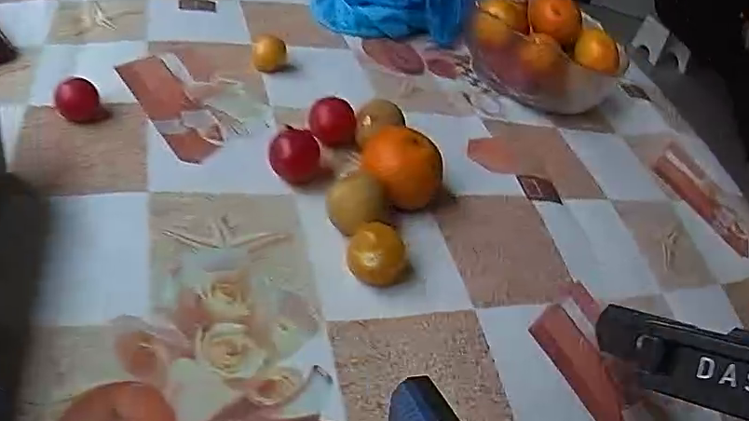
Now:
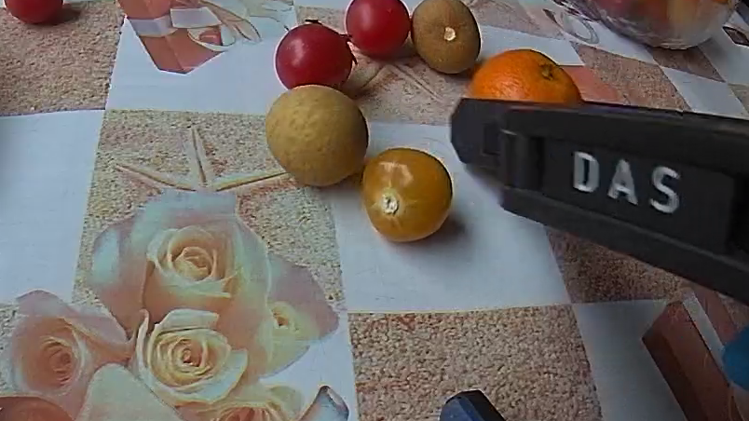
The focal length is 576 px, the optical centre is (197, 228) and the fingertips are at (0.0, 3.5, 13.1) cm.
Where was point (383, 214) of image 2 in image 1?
[364, 266]
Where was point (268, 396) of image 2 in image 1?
[282, 372]
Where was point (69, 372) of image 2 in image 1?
[155, 364]
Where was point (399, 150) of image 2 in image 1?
[359, 217]
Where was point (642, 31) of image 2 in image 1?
[542, 102]
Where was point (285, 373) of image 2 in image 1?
[290, 358]
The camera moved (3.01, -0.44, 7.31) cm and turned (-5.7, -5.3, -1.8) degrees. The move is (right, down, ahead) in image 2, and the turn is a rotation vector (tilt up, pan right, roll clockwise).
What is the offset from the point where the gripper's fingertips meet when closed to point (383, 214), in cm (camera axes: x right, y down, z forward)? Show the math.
Same point in image 1: (364, 266)
Lens distortion: too large to triangulate
Depth by eye ≈ 13.5 cm
Right of the camera = (x − centre x) × depth / focal length = (383 − 197) × 13.5 / 576 = 4.4 cm
Down from the camera = (y − centre y) × depth / focal length = (214 − 228) × 13.5 / 576 = -0.3 cm
From the fingertips = (right, down, depth) − fingertips = (4.4, -0.3, 13.5) − (0.0, 3.5, 13.1) = (4.4, -3.8, 0.4) cm
Would the fingertips close on that exact spot? no
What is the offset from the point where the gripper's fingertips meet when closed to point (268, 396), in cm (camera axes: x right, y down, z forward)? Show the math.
Same point in image 1: (282, 372)
Lens distortion: small
Without the rotation = (282, 372) rotated by (5.7, 5.3, 1.8) degrees = (331, 318)
Parallax in y = 318 − 396 = -78 px
Pixels from centre = 318 − 228 = 90 px
Depth = (focal length × move down − pixels from centre × move ahead) / parallax = (576 × (-0.44) − 90 × 7.31) / (-78) = (-253.44 − 657.9) / (-78) = -911.34 / (-78) = 11.7 cm
Right of the camera = (x − centre x) × depth / focal length = (268 − 197) × 11.7 / 576 = 1.4 cm
Down from the camera = (y − centre y) × depth / focal length = (396 − 228) × 11.7 / 576 = 3.4 cm
From the fingertips = (right, down, depth) − fingertips = (1.4, 3.4, 11.7) − (0.0, 3.5, 13.1) = (1.4, -0.1, -1.4) cm
Would the fingertips close on that exact spot? yes
